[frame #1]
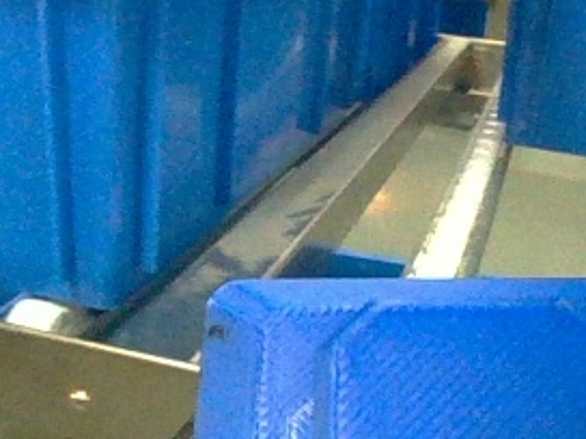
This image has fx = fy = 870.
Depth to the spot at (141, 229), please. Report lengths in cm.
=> 42.3
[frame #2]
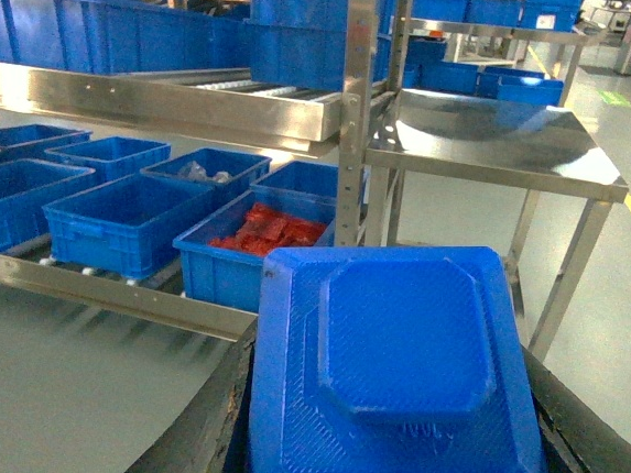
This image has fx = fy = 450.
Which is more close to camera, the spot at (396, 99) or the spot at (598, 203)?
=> spot at (598, 203)
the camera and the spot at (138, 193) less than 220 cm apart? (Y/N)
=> Y
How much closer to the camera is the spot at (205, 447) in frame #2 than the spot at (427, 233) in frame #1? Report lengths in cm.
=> 50.9
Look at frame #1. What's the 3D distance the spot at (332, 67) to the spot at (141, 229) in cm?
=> 34.2
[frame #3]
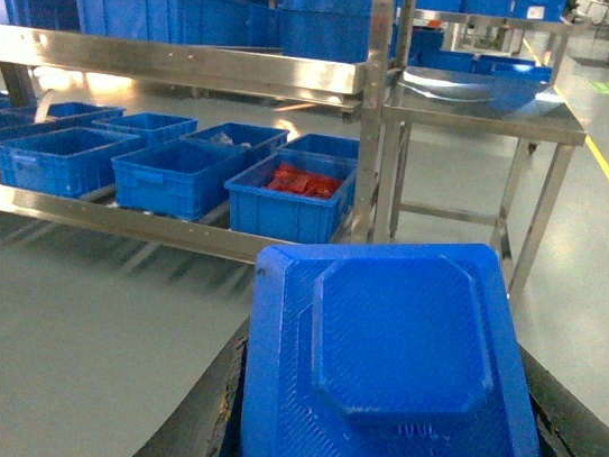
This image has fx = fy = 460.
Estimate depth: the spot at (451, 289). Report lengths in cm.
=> 7.2
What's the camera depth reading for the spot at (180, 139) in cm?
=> 192.9
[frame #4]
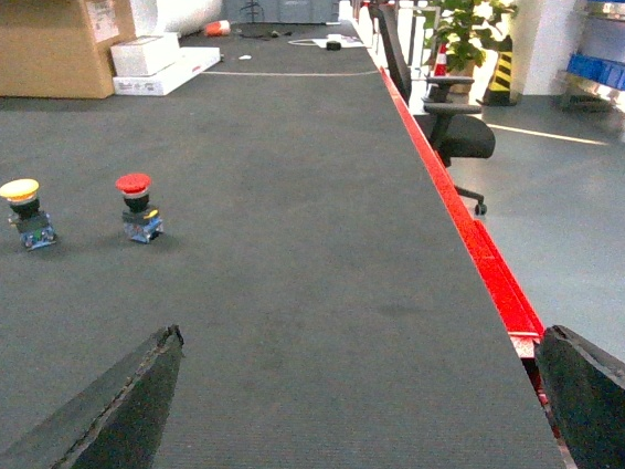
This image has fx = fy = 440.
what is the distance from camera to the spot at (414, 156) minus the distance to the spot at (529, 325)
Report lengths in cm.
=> 40.5
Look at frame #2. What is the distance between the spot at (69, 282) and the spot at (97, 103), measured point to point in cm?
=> 58.6
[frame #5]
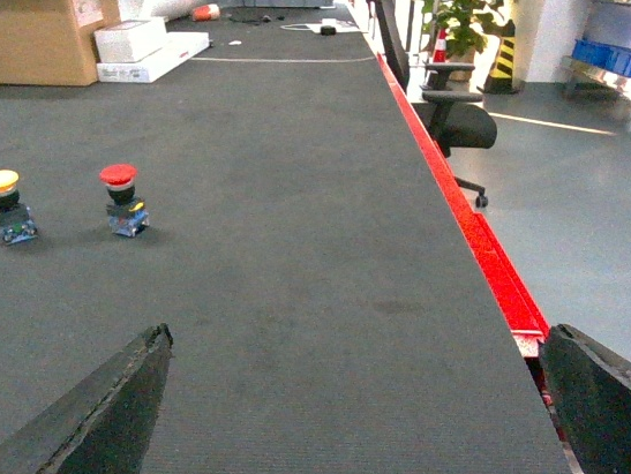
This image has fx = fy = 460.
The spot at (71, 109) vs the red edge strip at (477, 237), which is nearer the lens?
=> red edge strip at (477, 237)
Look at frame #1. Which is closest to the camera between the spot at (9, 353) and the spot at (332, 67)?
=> spot at (9, 353)
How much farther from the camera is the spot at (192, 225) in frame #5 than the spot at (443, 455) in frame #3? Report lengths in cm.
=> 51.6
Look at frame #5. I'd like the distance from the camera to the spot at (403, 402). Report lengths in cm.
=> 35.5
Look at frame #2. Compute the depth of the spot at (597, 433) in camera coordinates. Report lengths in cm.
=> 6.3
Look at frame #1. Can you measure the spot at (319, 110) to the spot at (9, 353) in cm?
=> 38.6
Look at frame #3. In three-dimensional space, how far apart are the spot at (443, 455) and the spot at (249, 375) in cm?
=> 3.1
